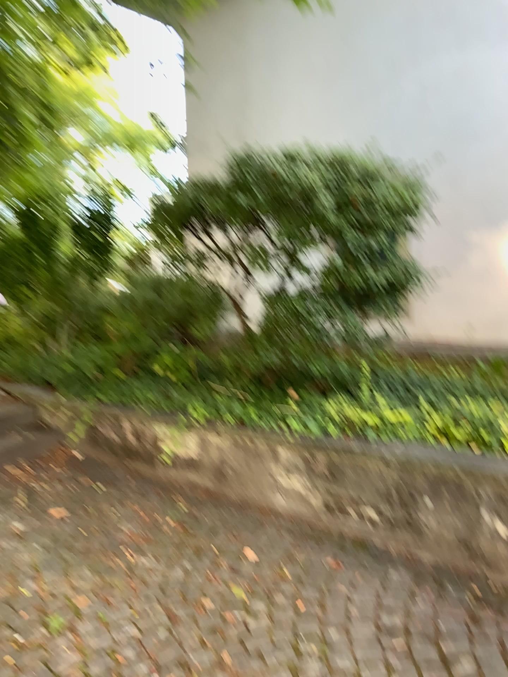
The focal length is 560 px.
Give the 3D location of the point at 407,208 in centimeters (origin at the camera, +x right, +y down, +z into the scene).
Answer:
(79, -63, 289)

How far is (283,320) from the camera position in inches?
126

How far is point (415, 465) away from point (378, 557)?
0.46 metres

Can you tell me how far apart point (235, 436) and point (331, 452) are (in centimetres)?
68

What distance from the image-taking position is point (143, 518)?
302cm

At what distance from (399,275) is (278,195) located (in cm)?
77

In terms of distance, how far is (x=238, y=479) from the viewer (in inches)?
126

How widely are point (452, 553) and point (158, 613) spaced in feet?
4.01

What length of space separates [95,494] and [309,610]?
1679 millimetres

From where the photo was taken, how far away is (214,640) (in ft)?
6.56

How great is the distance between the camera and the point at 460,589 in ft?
7.29

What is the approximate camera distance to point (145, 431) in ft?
12.5

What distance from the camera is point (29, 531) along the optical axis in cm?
288

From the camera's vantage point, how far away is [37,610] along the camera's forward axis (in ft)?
7.19

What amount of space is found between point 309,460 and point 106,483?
142 cm

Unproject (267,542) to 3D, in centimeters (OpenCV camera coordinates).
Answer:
(7, 102, 271)

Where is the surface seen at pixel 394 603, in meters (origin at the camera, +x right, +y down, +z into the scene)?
(0.55, 1.06, 2.18)

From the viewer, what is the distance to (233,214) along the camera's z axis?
3277mm
